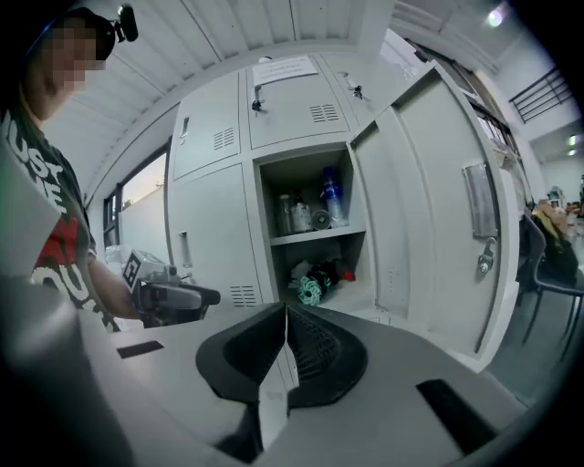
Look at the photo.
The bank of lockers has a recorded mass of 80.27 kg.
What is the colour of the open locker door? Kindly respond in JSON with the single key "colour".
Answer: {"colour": "white"}
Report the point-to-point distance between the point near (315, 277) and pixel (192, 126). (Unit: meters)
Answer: 0.668 m
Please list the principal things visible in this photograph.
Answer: Lockers, bottles, a person, a gripper, a chair
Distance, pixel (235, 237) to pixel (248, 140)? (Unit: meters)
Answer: 0.265 m
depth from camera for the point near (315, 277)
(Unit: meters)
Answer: 0.411 m
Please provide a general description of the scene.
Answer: The photograph shows a bank of metal lockers indoors, one of which stands open with bottles, containers and other items on its two levels. A person wearing a dark printed T-shirt stands on the left beside a handheld device, and the dark jaws of a gripper occupy the foreground. A chair and part of a larger room are visible on the right.
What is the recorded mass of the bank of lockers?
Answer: The recorded mass of the bank of lockers is 80.27 kg.
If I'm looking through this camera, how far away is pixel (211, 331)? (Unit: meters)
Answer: 0.058 m
